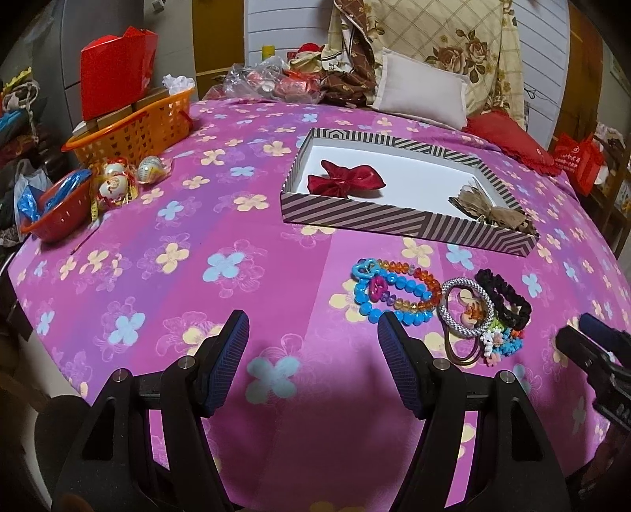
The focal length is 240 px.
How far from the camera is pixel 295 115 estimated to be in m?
0.541

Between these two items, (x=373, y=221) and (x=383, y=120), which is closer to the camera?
(x=373, y=221)

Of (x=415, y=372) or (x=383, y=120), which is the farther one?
(x=383, y=120)

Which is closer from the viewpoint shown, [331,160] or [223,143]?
[331,160]

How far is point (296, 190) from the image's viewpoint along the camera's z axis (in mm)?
292

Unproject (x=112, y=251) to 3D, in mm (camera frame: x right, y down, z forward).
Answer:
(-242, -7, 221)

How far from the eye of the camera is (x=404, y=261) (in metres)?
0.223

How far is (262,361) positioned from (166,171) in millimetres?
341

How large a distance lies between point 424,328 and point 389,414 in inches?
2.98

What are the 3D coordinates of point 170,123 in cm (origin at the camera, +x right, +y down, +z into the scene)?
(-31.2, -29.5, 40.8)

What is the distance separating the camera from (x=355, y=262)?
0.723 feet

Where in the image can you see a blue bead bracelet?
[394,281]

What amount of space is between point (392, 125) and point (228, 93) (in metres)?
0.596

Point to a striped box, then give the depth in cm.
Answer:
(355,223), 24.1 cm

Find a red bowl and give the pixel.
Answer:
[55, 221]

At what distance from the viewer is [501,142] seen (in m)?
0.573

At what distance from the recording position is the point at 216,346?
3.35 inches

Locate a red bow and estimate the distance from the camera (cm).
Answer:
(345, 181), 27.5 cm

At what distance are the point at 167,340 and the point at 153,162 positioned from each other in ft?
0.970

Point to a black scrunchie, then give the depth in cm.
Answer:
[509, 299], 18.4 cm

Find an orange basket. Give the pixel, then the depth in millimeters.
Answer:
(134, 130), 312 millimeters

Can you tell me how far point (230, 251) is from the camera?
22.6 cm

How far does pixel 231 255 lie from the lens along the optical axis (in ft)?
0.729
